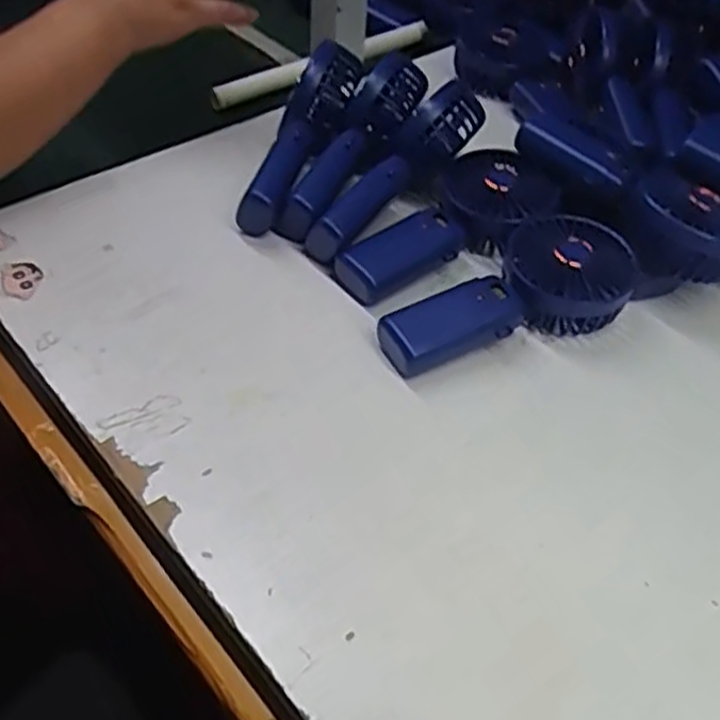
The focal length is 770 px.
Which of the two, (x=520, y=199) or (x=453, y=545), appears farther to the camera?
(x=520, y=199)

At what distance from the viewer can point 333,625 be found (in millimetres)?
373

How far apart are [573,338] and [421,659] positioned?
0.850 ft

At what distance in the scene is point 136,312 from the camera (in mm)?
518

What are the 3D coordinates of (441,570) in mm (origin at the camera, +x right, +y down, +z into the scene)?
(42, 108, 396)

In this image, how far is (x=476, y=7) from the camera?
2.785 ft

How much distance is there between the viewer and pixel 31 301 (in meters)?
0.516

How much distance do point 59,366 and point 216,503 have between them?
0.141 m

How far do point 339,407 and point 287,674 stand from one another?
0.165 meters

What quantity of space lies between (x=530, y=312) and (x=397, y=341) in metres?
0.093

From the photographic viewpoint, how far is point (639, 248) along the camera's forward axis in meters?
0.533

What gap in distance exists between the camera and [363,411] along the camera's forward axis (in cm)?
47.2

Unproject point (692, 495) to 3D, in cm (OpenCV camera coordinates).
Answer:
(19.5, 7.9, 45.2)

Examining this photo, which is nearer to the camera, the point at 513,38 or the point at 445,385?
the point at 445,385

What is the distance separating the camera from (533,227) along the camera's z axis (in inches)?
21.73

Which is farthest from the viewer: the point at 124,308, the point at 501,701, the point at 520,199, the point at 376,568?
the point at 520,199

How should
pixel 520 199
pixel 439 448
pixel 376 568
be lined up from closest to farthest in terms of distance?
pixel 376 568 → pixel 439 448 → pixel 520 199

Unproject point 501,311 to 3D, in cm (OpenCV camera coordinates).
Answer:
(9.2, -3.1, 50.1)

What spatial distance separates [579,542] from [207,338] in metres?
0.262

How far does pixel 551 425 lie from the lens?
47.4cm

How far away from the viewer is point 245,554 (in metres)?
0.399

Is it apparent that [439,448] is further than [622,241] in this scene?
No

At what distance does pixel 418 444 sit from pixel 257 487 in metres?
0.098
